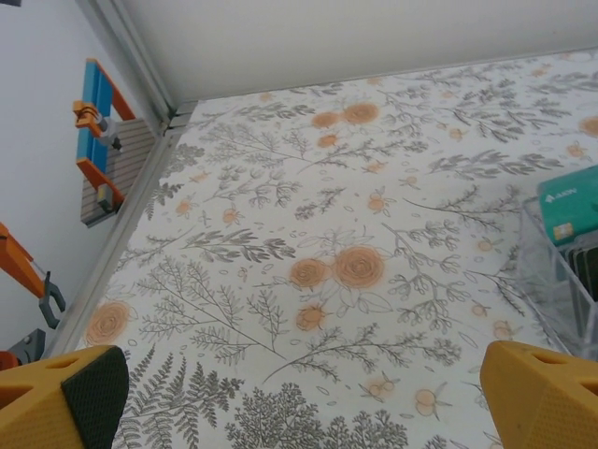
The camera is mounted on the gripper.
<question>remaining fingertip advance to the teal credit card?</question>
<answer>Along where the gripper points, the separation between its tips and the teal credit card is 0.131m.</answer>
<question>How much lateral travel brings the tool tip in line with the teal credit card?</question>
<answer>The left/right displacement of the teal credit card relative to the tool tip is 0.156m right.</answer>
